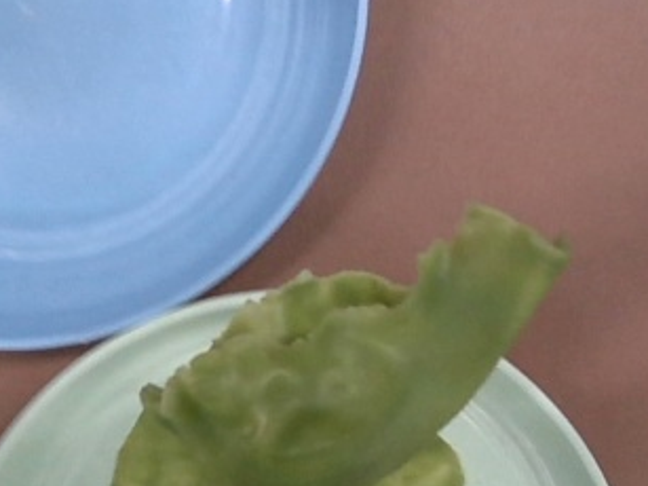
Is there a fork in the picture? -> No, there isn't.
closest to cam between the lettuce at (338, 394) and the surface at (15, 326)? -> the lettuce at (338, 394)
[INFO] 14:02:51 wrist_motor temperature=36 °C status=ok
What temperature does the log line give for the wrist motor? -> The log gives the wrist motor temperature as 36 °C.
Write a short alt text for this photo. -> A crinkled green leafy item over a pale green plate, with a blue plate nearby on a brown surface.
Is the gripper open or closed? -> Can't tell, the gripper isn't in view.
